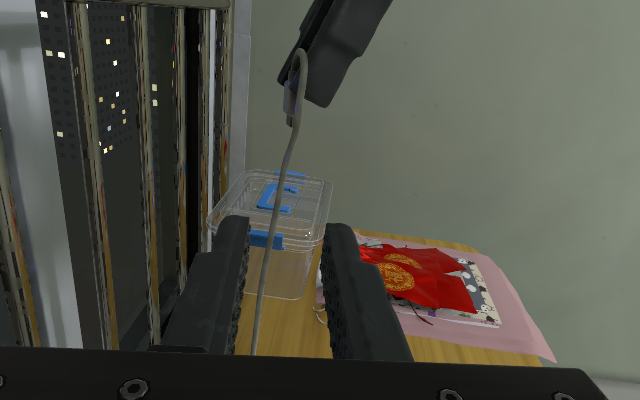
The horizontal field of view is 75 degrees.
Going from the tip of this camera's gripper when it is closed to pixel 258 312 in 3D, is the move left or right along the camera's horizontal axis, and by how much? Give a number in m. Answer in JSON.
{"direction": "left", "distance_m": 0.022}

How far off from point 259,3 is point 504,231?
33.87 inches

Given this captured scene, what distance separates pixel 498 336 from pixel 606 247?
655 millimetres

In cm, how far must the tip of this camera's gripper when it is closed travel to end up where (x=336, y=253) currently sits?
3.0

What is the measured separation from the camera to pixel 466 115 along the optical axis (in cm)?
103.7

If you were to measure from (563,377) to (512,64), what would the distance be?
1.053 m

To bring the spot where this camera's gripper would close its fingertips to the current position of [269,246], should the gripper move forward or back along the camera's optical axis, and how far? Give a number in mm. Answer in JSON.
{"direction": "forward", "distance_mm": 65}

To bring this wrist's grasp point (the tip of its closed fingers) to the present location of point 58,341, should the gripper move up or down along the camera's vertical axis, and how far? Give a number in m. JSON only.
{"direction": "down", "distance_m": 0.167}

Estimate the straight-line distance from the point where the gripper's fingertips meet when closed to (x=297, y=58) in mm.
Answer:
94

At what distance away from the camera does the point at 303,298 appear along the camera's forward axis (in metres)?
0.763

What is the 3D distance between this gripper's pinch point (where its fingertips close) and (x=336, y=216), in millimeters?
1006

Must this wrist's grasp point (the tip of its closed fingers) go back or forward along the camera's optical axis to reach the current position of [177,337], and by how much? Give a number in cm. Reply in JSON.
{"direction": "back", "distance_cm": 7.0}

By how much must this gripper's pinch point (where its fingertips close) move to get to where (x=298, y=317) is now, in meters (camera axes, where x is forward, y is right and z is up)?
(0.551, -0.023, -0.183)

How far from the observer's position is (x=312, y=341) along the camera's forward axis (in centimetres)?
66.5

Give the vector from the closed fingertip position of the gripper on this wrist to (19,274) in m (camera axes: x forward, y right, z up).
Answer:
(0.186, -0.236, -0.045)

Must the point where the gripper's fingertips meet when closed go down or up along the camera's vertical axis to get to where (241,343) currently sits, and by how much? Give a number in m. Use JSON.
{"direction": "down", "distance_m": 0.203}

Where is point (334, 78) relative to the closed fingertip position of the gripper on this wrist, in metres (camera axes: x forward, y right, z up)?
(0.039, 0.020, 0.074)

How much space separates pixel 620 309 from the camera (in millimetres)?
1233

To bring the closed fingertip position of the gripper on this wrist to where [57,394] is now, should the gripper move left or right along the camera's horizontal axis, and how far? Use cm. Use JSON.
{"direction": "left", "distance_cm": 2.5}

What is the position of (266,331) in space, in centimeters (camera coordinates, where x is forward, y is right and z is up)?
(67.4, -8.6, -21.0)
